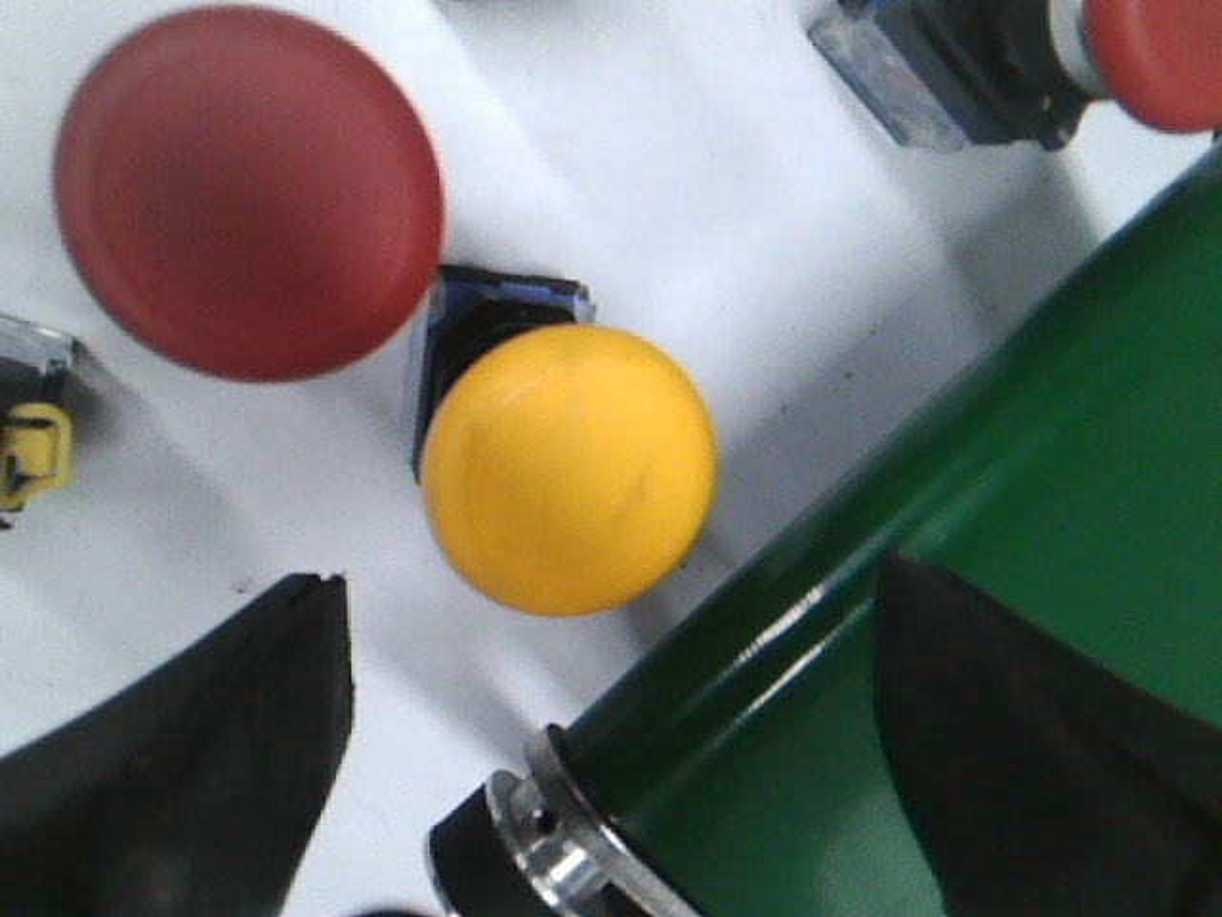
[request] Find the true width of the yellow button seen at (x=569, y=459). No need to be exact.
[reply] 4 cm
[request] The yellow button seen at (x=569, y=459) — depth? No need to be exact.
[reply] 11 cm
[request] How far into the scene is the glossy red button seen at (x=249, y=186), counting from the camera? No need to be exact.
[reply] 10 cm
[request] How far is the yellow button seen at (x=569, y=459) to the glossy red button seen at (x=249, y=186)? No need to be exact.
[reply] 5 cm
